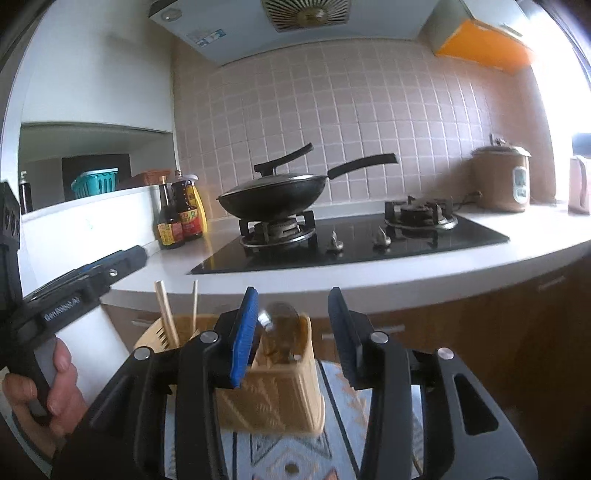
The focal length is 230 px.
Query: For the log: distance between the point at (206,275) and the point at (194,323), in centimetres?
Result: 23.6 centimetres.
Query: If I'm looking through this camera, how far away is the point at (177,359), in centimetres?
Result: 6.8 centimetres.
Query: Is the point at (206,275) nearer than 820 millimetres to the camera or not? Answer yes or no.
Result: Yes.
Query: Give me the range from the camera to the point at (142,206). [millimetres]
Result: 705 millimetres.
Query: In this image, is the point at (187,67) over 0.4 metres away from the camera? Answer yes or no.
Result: Yes.
